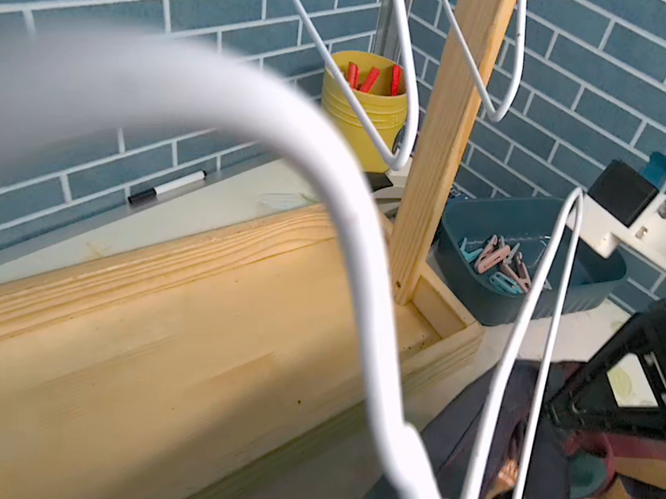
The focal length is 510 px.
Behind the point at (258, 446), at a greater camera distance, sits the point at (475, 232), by 0.27 m.
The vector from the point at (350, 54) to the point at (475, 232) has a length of 0.28 m.
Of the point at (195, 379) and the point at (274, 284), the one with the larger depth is the point at (274, 284).
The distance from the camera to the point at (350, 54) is 0.68 m.
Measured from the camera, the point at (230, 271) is 0.58 m away.
